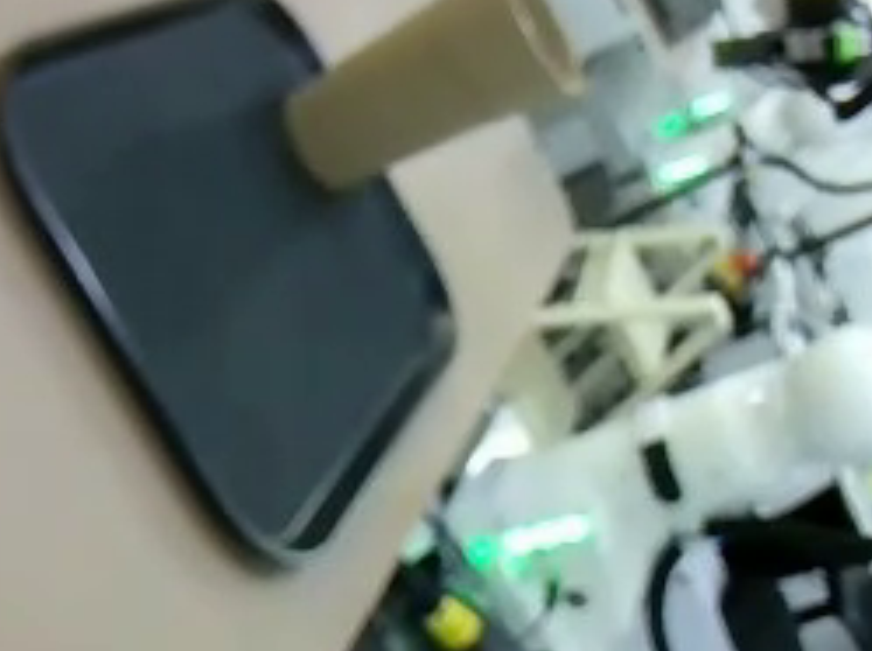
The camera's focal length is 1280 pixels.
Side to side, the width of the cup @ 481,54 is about 6.9 cm.
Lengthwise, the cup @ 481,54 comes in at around 17.1 cm.
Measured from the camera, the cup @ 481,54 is 67.1 cm away.
